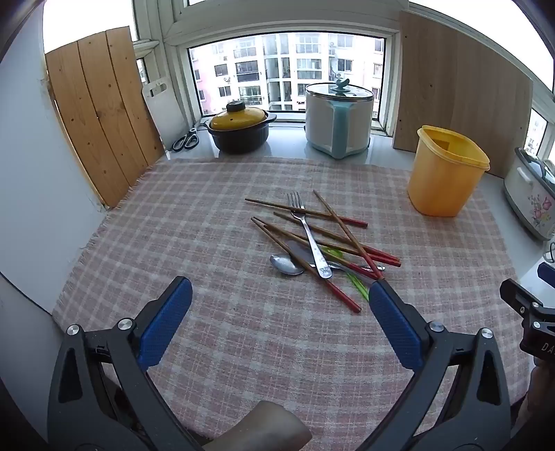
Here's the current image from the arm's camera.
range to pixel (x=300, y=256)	30 cm.
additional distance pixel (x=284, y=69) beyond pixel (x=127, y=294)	28 cm.
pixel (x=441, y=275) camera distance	25 cm.
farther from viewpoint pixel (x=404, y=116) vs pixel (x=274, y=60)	Pixel (x=274, y=60).
